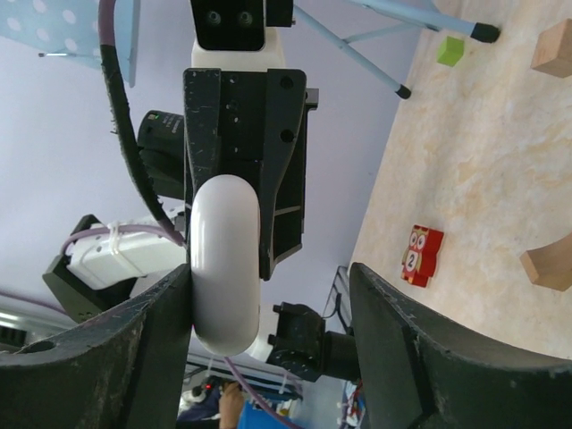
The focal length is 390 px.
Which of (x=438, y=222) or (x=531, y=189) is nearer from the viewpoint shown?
(x=531, y=189)

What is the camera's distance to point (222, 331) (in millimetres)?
127

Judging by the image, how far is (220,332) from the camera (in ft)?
0.417

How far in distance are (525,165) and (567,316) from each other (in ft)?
0.454

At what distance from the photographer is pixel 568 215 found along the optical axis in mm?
277

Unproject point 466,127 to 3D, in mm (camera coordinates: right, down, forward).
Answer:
(214, -103, 457)

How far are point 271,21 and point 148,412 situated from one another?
21.0 cm

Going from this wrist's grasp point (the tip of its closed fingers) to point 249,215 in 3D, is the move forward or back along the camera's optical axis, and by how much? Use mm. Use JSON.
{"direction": "back", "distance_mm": 21}

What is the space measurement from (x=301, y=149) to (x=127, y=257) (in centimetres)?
25.9

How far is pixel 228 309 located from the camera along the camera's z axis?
0.415 feet

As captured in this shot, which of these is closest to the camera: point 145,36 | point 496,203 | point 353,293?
point 353,293

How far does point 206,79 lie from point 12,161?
0.769 metres

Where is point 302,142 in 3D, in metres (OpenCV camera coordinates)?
(0.010, -0.041, 0.223)

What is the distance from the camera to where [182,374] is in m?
0.121

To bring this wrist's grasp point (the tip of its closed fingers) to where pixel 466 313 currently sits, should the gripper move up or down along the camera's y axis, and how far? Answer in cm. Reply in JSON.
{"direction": "down", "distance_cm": 7.2}

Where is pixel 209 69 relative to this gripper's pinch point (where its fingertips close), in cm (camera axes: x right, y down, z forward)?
(-3.7, -10.1, 6.3)

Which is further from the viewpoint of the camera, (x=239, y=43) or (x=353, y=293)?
(x=239, y=43)

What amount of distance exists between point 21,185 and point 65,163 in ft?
0.354

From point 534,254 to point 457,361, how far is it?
0.256 metres

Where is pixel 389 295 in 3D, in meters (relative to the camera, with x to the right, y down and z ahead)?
(0.029, 0.022, 0.107)

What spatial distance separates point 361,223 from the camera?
2.718ft

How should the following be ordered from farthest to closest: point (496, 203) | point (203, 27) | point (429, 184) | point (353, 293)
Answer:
point (429, 184), point (496, 203), point (203, 27), point (353, 293)

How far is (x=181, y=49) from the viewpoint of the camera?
2.385 ft

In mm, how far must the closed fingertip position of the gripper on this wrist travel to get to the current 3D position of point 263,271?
6

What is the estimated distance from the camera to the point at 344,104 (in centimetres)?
77.2

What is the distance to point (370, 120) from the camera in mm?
782

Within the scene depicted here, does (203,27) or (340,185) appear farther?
(340,185)
